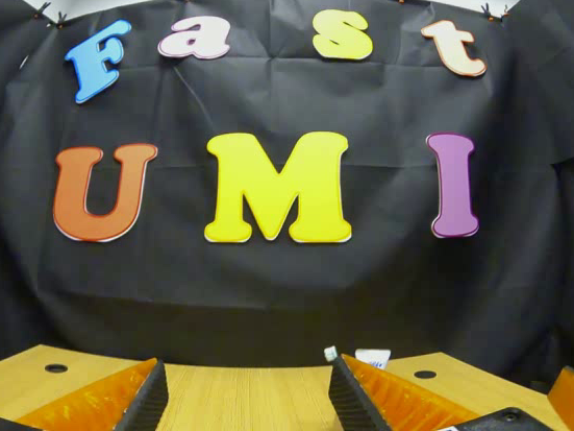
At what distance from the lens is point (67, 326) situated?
18.18 inches

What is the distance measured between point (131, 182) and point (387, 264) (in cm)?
44.5

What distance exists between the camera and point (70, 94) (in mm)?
514

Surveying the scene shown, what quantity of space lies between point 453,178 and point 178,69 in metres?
0.528

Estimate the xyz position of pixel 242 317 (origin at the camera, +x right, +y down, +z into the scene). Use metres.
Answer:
(-0.068, 0.180, 0.493)

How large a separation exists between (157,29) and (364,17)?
16.51 inches

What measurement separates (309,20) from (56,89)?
0.528 m

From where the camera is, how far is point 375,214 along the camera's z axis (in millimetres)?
520

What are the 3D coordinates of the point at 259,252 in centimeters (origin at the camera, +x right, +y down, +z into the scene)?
(-4.1, 6.3, 50.4)

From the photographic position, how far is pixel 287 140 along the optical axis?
522mm

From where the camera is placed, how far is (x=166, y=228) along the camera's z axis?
49.8 centimetres

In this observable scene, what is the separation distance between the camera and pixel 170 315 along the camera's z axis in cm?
48.2

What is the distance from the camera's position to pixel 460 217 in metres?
0.516

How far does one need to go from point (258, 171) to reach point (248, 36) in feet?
0.995

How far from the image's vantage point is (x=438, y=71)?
54.5cm

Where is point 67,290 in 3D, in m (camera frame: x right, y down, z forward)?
(-0.375, 0.144, 0.469)

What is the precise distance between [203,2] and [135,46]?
17.5 centimetres

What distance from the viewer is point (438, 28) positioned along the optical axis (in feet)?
1.756
